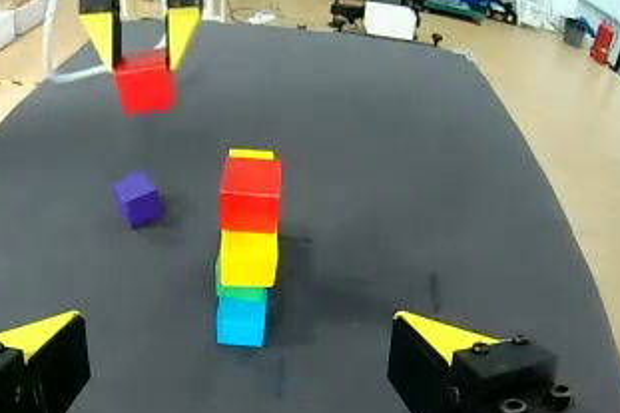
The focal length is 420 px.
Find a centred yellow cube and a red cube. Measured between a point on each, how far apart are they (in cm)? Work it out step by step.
Centred yellow cube: at (248, 254), depth ~ 22.6 cm
Red cube: at (146, 80), depth ~ 23.0 cm
Difference across the image ~ 11.2 cm
Depth difference = 23.0 - 22.6 = 0.4 cm
Distance = sqrt(difference across the image**2 + depth difference**2) = sqrt(11.2**2 + 0.4**2) = 11.2 cm
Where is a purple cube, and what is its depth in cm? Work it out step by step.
Location: (136, 196)
Opposite edges: (126, 176), (150, 222)
Span in pixels = sqrt((150 - 126)**2 + (222 - 176)**2) = 52 px
Physical span ~ 4.4 cm
Depth = focal length * physical span / span in pixels = 420 * 4.4 / 52 = 35.5 cm
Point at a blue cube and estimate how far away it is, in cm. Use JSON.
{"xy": [244, 320], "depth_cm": 25.5}
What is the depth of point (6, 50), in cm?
250.6
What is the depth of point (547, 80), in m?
2.409
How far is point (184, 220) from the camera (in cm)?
35.5
